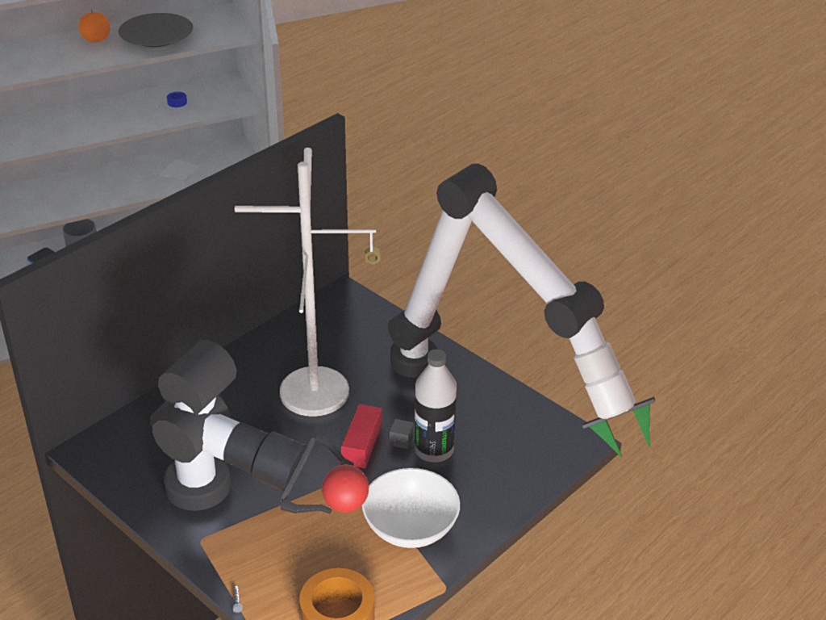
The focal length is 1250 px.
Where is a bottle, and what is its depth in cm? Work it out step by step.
Location: (435, 410)
Edge pixels: (416, 405), (455, 406)
Size in the image = sqrt((455 - 416)**2 + (406 - 405)**2) = 39 px
Actual size ~ 6.6 cm
Distance from the camera = focal length * actual size / size in the image = 1250 * 6.6 / 39 = 211.5 cm
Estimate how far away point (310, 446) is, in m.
1.918
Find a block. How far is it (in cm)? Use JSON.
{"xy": [401, 433], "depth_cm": 215.8}
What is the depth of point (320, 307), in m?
2.482
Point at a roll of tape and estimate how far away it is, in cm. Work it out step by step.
Location: (337, 588)
Edge pixels: (300, 594), (373, 594)
Size in the image = 373 - 300 = 73 px
Actual size ~ 10.9 cm
Distance from the camera = focal length * actual size / size in the image = 1250 * 10.9 / 73 = 186.6 cm
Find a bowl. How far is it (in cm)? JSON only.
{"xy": [411, 507], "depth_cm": 206.2}
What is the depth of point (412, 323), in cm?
225.4
